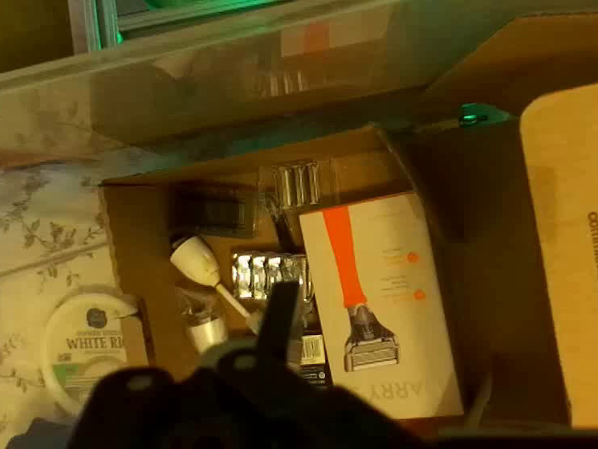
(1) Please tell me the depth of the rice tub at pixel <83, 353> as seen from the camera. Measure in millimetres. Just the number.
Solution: 626
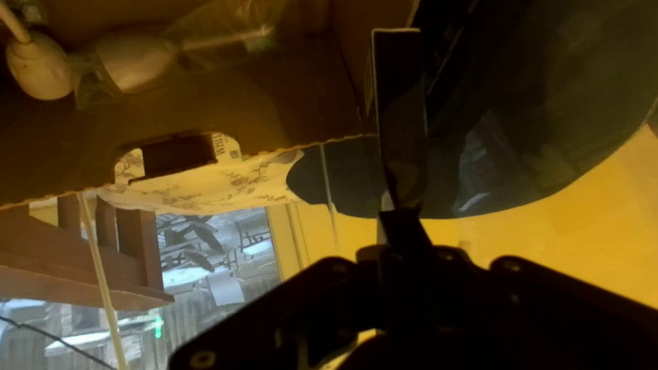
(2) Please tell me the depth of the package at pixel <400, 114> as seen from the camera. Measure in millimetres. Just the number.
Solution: 165
